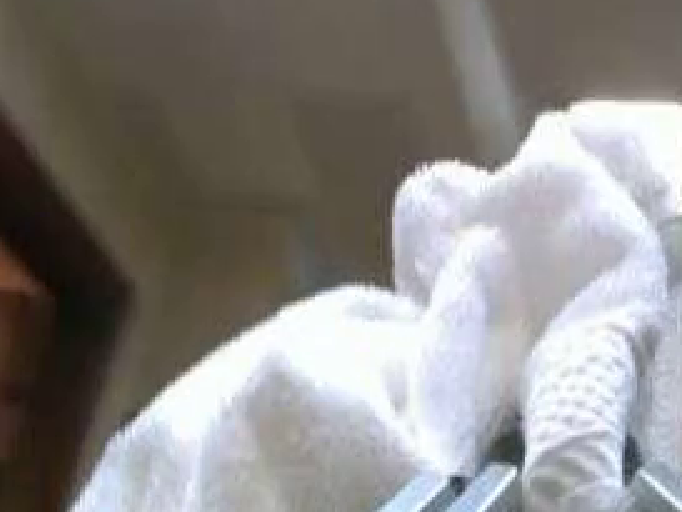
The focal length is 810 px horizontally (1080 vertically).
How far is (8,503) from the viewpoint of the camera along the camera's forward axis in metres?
1.511

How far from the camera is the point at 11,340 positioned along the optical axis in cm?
163.9

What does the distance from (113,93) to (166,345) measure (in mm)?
380

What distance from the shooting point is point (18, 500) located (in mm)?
1511

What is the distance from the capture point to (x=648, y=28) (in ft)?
4.144

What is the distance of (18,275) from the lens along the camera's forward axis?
5.495 feet

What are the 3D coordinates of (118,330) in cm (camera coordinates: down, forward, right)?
(9.8, 164.3, -40.0)

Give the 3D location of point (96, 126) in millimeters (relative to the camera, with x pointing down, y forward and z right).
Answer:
(-190, 1632, -442)

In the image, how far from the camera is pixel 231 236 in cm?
176.5

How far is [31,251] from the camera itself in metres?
1.597

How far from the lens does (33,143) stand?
4.891 feet

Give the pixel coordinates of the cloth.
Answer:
(468, 328)

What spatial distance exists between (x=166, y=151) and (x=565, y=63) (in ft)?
2.758

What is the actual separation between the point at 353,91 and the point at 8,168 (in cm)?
57.4

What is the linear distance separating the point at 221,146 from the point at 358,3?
442 mm
